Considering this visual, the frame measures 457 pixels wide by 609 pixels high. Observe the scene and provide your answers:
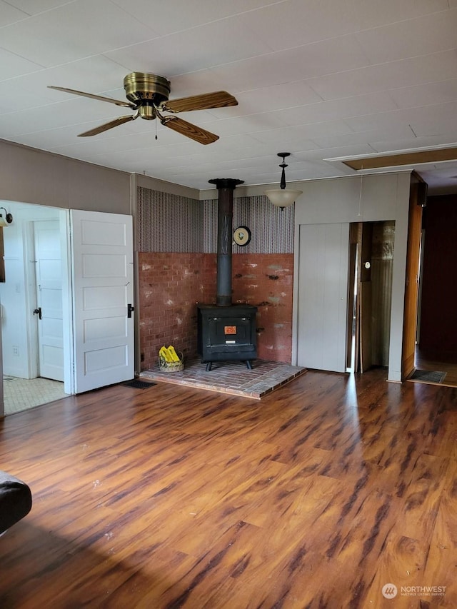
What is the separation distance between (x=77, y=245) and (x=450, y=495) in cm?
402

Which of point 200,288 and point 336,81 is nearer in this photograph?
point 336,81

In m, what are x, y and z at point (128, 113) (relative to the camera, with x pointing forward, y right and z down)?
(3.25, -0.73, -1.40)

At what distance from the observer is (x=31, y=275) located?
5484mm

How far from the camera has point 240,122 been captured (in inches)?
133

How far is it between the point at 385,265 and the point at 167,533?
4848 millimetres

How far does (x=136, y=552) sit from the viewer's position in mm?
2244

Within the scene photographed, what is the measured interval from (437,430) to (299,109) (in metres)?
2.90

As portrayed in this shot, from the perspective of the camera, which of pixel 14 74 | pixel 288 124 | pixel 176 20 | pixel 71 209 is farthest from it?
pixel 71 209

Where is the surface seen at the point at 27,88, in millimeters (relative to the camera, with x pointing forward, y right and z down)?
(2768, -1252, -1348)

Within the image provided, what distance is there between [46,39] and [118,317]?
346cm

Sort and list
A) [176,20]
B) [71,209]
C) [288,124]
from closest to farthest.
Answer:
1. [176,20]
2. [288,124]
3. [71,209]

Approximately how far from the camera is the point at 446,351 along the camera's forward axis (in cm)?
719

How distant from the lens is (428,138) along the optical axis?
12.4ft

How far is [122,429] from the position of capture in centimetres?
390

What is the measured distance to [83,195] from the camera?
486 cm

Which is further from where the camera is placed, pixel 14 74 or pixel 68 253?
pixel 68 253

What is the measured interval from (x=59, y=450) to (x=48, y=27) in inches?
111

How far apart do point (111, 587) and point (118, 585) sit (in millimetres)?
31

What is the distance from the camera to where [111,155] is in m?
4.50

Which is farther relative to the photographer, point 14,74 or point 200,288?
point 200,288

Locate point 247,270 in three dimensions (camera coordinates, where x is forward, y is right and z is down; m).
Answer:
(6.50, 0.28, -0.49)

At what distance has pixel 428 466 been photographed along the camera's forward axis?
3.20m
